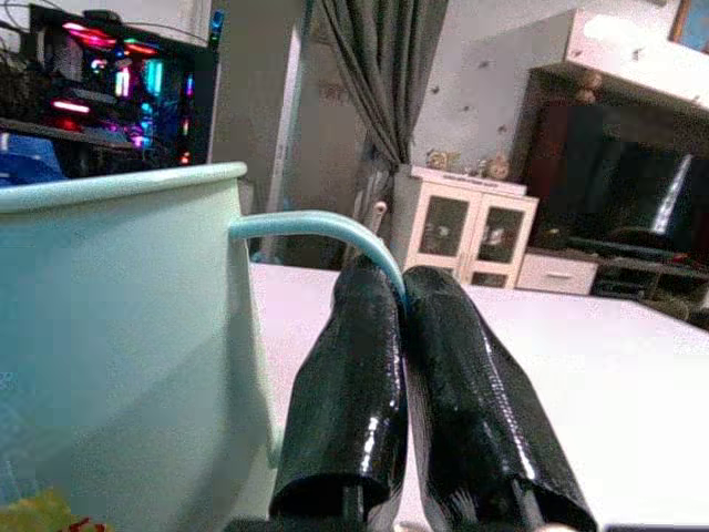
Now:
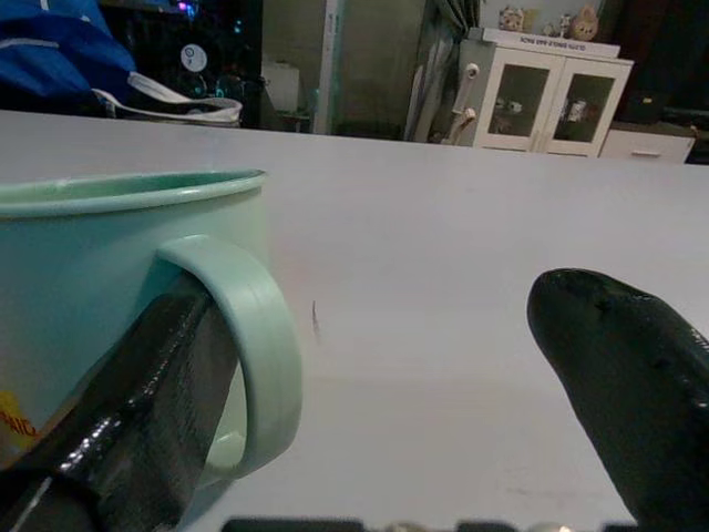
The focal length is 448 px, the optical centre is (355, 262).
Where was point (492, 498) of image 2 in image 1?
out of view
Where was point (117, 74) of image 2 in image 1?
hidden
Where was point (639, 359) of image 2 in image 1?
on the gripper
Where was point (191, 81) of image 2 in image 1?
hidden
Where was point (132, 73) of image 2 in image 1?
hidden
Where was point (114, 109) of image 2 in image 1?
hidden
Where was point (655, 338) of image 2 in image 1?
on the gripper
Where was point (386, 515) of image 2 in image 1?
out of view
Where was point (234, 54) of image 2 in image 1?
hidden
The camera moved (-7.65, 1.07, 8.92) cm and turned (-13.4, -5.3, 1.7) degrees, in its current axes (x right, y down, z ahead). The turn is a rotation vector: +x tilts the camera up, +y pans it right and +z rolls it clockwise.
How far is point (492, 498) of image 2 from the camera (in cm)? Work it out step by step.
Same point in image 1: out of view, so can't triangulate
Depth by eye: about 12.8 cm
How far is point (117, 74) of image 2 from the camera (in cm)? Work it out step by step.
Same point in image 1: hidden, so can't triangulate
Depth by eye: about 61.2 cm
